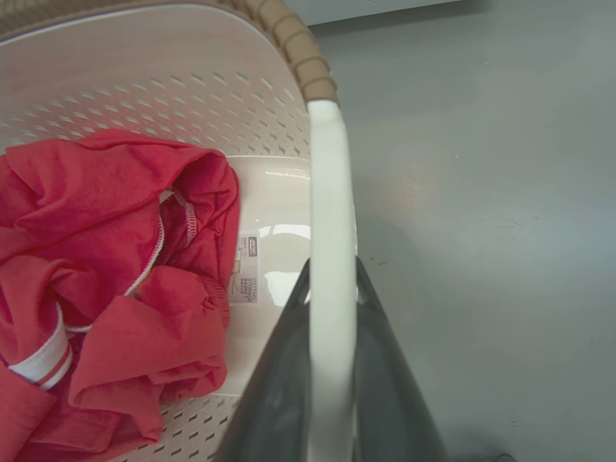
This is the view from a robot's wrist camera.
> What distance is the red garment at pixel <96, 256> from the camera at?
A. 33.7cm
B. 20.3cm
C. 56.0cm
B
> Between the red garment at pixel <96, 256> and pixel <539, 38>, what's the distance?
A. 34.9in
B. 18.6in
B
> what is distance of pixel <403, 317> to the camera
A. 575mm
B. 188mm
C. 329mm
C
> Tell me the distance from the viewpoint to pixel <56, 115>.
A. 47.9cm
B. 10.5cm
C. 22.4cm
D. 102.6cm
C
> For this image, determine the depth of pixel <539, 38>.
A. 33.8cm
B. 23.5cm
A
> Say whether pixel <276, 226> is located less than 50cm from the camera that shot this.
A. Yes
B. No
A
